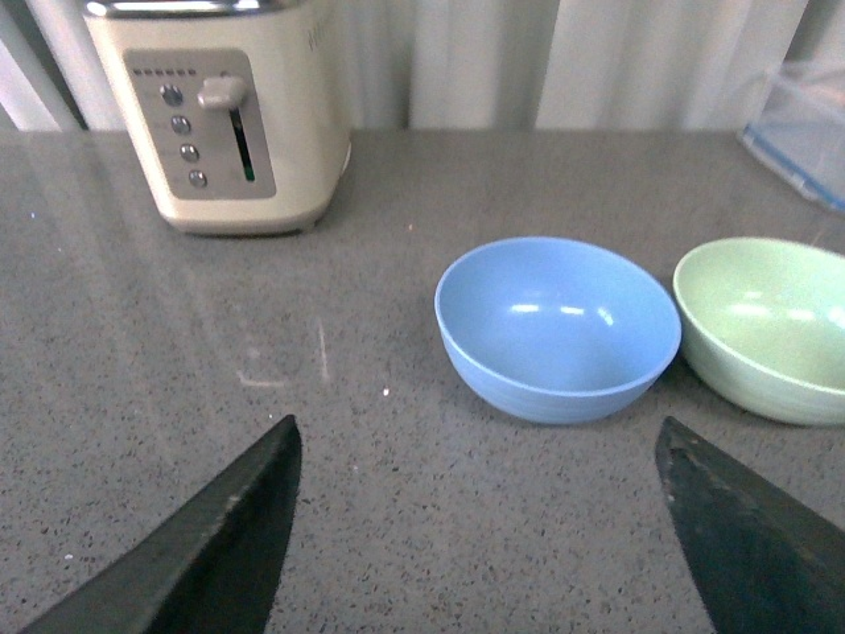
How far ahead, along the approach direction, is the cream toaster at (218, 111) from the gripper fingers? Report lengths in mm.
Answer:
315 mm
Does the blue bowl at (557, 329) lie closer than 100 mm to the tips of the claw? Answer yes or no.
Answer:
No
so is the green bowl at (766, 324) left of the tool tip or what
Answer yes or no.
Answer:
No
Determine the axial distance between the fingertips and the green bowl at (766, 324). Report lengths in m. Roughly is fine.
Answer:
0.22 m
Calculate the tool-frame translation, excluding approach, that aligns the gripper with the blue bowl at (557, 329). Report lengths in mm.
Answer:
Right: 78 mm / down: 101 mm
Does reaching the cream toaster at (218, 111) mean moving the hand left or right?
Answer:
Left
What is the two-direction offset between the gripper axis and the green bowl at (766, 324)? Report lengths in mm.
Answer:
Right: 215 mm / down: 100 mm
